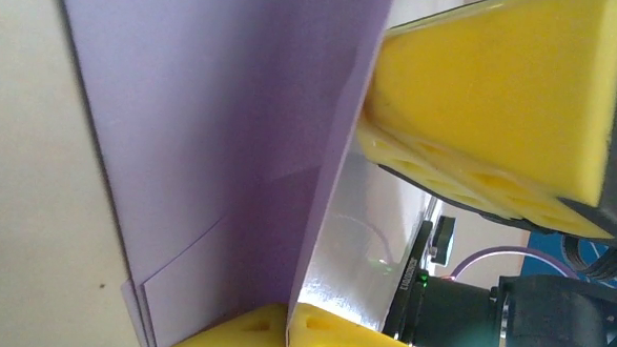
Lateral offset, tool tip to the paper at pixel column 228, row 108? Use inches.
The left/right gap between the gripper fingers and the paper at pixel column 228, row 108 measures 0.4 in to the left.
